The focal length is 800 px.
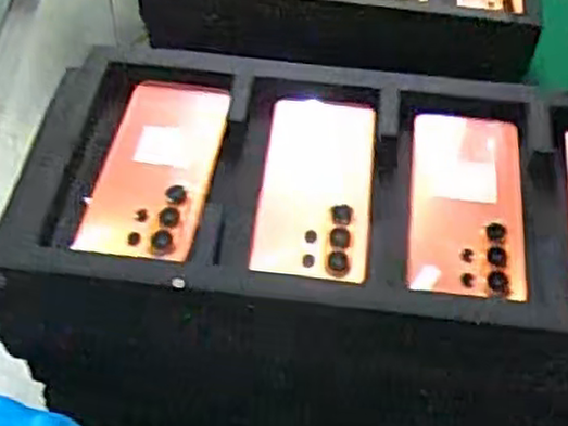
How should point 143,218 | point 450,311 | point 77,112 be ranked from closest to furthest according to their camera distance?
point 450,311, point 143,218, point 77,112

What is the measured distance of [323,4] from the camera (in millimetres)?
986

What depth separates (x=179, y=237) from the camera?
0.562m

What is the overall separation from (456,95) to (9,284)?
1.199ft

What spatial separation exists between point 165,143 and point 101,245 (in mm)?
105

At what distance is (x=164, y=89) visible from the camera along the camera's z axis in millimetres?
645

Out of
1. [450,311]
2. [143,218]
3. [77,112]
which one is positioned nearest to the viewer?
[450,311]

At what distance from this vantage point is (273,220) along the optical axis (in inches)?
22.09

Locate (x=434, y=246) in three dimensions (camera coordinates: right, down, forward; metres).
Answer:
(0.105, 0.023, 0.552)

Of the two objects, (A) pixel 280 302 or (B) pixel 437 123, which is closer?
(A) pixel 280 302

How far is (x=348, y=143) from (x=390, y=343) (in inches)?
6.49

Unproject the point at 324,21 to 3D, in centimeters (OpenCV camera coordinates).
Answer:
(5.1, -24.2, 100.0)

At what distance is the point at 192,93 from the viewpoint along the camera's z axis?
2.118 feet

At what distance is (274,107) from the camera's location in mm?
640

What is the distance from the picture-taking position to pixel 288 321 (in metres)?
0.534

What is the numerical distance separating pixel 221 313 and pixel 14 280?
0.453 feet

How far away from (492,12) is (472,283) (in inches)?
21.22

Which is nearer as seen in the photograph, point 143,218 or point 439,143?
point 143,218

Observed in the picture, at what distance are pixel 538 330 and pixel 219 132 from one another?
27.7 cm

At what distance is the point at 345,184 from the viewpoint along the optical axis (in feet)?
1.937

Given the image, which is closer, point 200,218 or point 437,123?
point 200,218

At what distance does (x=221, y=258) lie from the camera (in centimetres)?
54.3

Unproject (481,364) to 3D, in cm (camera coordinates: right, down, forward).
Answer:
(13.4, 10.3, 54.0)
